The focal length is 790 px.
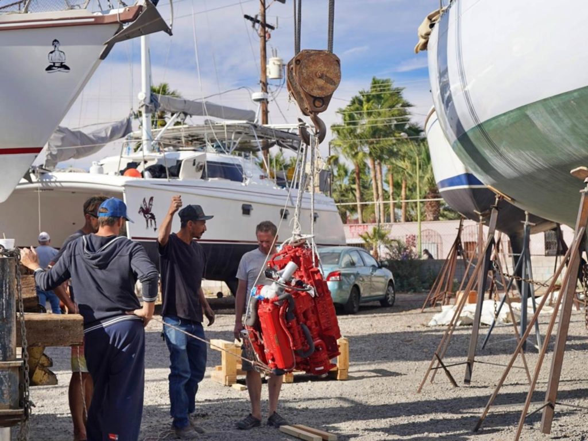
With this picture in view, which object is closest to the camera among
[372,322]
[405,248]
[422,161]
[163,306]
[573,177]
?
[573,177]

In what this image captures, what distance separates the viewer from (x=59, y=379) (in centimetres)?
948

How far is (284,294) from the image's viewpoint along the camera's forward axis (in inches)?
234

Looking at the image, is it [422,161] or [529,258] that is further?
[422,161]

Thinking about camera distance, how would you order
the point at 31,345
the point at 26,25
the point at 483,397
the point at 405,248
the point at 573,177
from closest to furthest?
the point at 31,345
the point at 573,177
the point at 483,397
the point at 26,25
the point at 405,248

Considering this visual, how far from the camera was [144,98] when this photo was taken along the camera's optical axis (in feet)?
64.0

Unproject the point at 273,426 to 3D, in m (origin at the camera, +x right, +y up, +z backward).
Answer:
(-0.18, -1.79, -6.87)

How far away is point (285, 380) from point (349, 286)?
8335 millimetres

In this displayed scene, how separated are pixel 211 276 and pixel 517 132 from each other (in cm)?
1440

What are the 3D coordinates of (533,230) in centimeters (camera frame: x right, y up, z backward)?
(468, -20, -1546)

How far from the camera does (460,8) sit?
20.2 ft

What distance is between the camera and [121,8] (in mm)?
10672

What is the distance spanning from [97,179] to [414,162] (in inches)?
1382

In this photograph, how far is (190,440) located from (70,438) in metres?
1.00

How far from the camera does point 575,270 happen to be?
5707 mm

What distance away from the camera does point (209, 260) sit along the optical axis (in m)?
18.7

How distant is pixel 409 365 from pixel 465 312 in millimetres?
4294

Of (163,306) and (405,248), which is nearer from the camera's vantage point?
(163,306)

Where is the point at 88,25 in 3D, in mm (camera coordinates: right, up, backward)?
(-2748, 2609, -10586)

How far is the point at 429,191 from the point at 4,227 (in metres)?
33.6

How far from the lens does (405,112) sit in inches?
1909

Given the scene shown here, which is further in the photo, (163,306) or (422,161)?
(422,161)

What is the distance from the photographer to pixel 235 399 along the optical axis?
27.2 feet
